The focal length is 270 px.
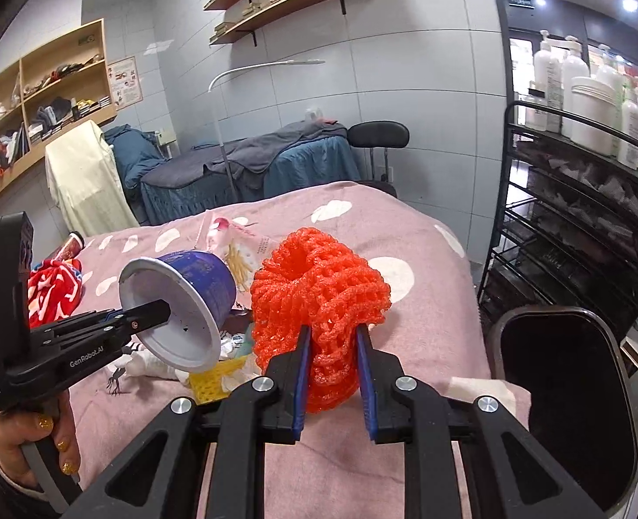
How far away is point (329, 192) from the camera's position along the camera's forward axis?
46.5cm

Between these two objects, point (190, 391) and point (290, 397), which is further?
point (190, 391)

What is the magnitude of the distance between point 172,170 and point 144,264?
5.791ft

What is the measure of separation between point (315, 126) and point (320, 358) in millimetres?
1230

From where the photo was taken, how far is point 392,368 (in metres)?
0.084

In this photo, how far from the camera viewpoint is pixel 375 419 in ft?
0.205

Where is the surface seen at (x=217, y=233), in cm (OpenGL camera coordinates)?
(-10.1, 2.6, -25.5)

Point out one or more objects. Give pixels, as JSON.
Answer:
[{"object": "orange foam net", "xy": [320, 286]}]

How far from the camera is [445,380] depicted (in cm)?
15.7

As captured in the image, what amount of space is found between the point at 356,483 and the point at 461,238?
1375 millimetres

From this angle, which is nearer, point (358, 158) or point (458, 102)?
point (458, 102)

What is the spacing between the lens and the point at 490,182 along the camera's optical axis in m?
1.014

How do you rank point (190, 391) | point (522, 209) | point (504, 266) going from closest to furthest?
point (190, 391) < point (522, 209) < point (504, 266)

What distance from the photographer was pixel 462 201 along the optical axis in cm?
115.8

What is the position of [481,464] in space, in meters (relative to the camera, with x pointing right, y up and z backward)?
(0.039, -0.050, -0.043)

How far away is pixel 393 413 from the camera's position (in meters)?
0.064

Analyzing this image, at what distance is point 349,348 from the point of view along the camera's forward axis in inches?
4.11

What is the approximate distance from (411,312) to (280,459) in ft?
0.549
